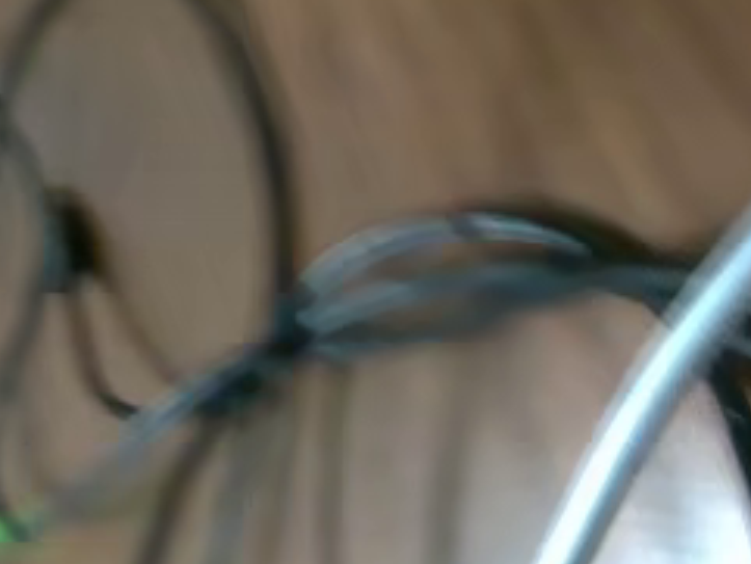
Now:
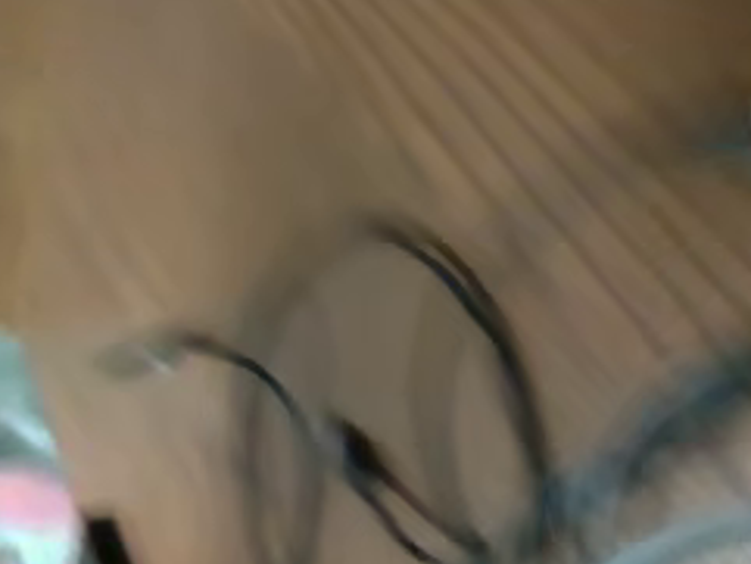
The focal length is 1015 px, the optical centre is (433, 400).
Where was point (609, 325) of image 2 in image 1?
[402, 136]
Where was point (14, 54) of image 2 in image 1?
out of view
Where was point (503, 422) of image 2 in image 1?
[250, 243]
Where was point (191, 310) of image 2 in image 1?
out of view
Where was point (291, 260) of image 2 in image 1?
out of view
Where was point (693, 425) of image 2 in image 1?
[478, 311]
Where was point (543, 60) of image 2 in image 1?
out of view
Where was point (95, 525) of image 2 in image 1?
out of view
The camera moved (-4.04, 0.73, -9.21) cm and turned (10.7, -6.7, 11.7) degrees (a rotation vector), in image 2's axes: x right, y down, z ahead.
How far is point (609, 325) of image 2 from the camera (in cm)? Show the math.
Match in image 1: (402, 136)
Lens distortion: small
With the camera's turn undone = (402, 136) rotated by (-10.7, 6.7, -11.7) degrees = (487, 329)
Shift in x = 487 - 609 = -122 px
Pixels from centre = 487 - 433 = 54 px
Depth = (focal length * move right - pixels from centre * move ahead) / shift = (1015 * (-4.04) - 54 * (-9.21)) / (-122) = (-4100.6 - (-497.34)) / (-122) = -3603.26 / (-122) = 29.5 cm
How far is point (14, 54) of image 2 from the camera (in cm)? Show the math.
Match in image 1: out of view, so can't triangulate
Depth by eye ~ 86.1 cm
